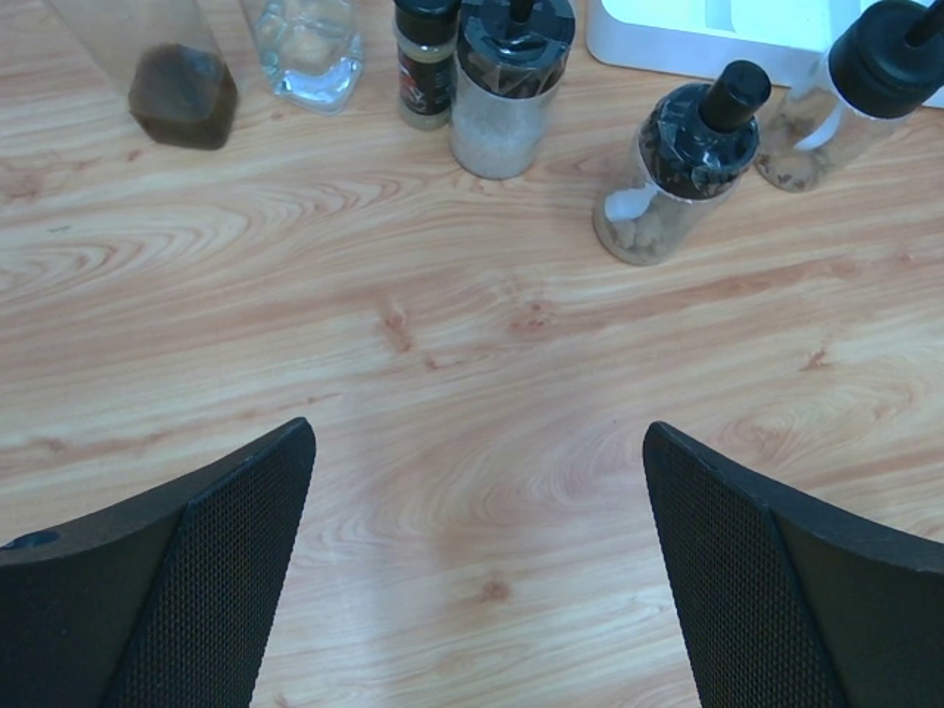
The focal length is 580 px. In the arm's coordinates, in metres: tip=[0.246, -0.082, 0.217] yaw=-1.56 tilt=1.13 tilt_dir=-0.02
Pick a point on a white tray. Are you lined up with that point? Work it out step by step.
White tray: pixel (689, 37)
Where the gripper would land if it went straight down: (453, 481)
Offset right in the picture ≈ 0.154 m
Offset up in the picture ≈ 0.297 m
Picture right, in the arm's axes = (cos(yaw), sin(yaw)) = (cos(-1.56), sin(-1.56)) = (0.011, -1.000)
Picture up, in the arm's axes = (-sin(yaw), cos(yaw)) = (1.000, 0.011)
Move = offset right · picture right + offset up · picture up = 0.154 · (0.011, -1.000) + 0.297 · (1.000, 0.011) = (0.299, -0.151) m
New position = tip + move = (0.246, -0.082) + (0.299, -0.151) = (0.545, -0.233) m
Length of the move = √(0.299² + (-0.151)²) = 0.335 m
Lined up (within 0.02 m)? 0.335 ≥ 0.02, so no
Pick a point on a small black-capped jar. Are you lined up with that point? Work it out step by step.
Small black-capped jar: pixel (424, 25)
Where the gripper would land if it went straight down: (453, 481)
Offset right in the picture ≈ -0.024 m
Offset up in the picture ≈ 0.236 m
Picture right, in the arm's axes = (cos(yaw), sin(yaw)) = (cos(-1.56), sin(-1.56)) = (0.011, -1.000)
Picture up, in the arm's axes = (-sin(yaw), cos(yaw)) = (1.000, 0.011)
Move = offset right · picture right + offset up · picture up = -0.024 · (0.011, -1.000) + 0.236 · (1.000, 0.011) = (0.236, 0.027) m
New position = tip + move = (0.246, -0.082) + (0.236, 0.027) = (0.482, -0.055) m
Length of the move = √(0.236² + 0.027²) = 0.238 m
Lined up (within 0.02 m)? 0.238 ≥ 0.02, so no
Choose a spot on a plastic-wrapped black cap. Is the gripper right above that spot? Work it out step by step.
Plastic-wrapped black cap: pixel (887, 74)
Where the gripper would land if it went straight down: (453, 481)
Offset right in the picture ≈ 0.231 m
Offset up in the picture ≈ 0.217 m
Picture right, in the arm's axes = (cos(yaw), sin(yaw)) = (cos(-1.56), sin(-1.56)) = (0.011, -1.000)
Picture up, in the arm's axes = (-sin(yaw), cos(yaw)) = (1.000, 0.011)
Move = offset right · picture right + offset up · picture up = 0.231 · (0.011, -1.000) + 0.217 · (1.000, 0.011) = (0.220, -0.229) m
New position = tip + move = (0.246, -0.082) + (0.220, -0.229) = (0.466, -0.311) m
Length of the move = √(0.220² + (-0.229)²) = 0.318 m
Lined up (within 0.02 m)? 0.318 ≥ 0.02, so no
